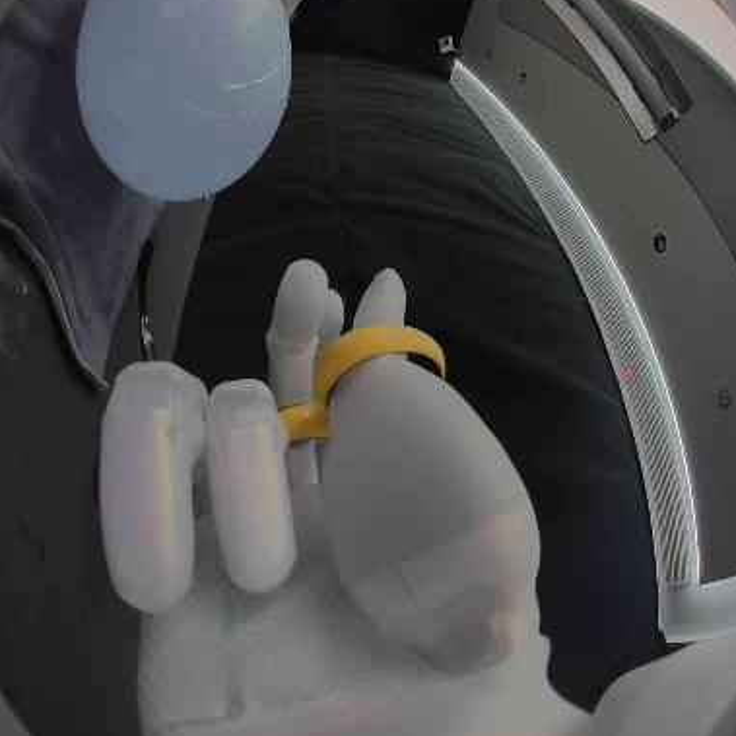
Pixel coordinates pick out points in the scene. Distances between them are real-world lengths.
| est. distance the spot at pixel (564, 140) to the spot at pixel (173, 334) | 2015 mm |
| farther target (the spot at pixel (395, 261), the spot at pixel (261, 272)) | the spot at pixel (395, 261) |
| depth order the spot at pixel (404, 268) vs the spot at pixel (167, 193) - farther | the spot at pixel (404, 268) |
